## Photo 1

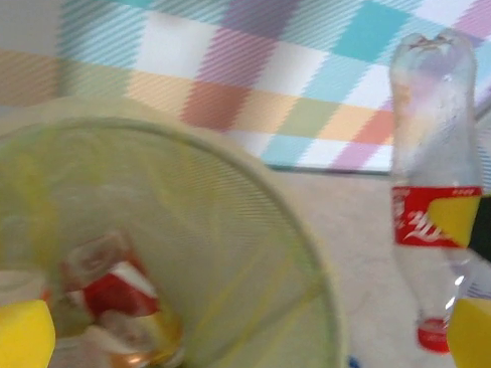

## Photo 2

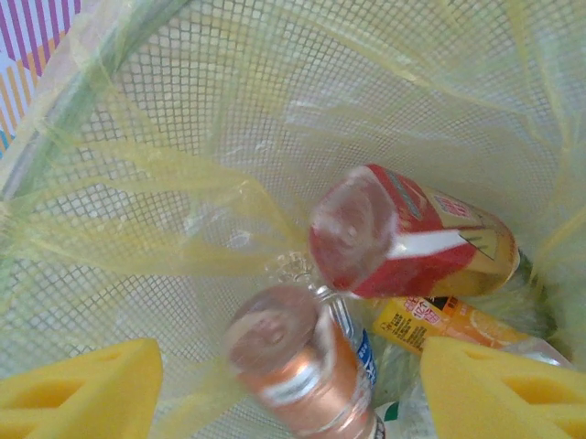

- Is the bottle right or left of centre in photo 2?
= right
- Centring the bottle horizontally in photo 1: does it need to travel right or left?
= left
